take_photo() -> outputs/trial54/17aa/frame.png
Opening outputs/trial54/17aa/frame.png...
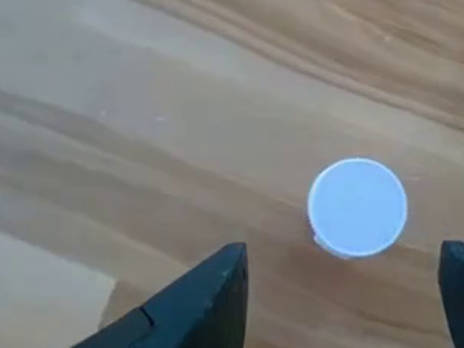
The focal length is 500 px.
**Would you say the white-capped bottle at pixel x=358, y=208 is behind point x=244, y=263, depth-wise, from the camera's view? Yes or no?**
yes

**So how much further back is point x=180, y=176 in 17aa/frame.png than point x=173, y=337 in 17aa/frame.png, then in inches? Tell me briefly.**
About 5.3 in further away.

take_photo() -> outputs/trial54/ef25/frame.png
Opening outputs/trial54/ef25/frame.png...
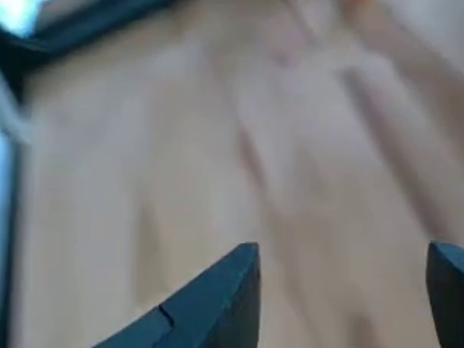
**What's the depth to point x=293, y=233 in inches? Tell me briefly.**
Somewhere near 14.1 in.

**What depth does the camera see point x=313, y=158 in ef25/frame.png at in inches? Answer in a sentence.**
The camera is 15.3 in from point x=313, y=158 in ef25/frame.png.

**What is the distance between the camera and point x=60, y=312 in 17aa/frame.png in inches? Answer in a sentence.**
I'd estimate 7.9 in.

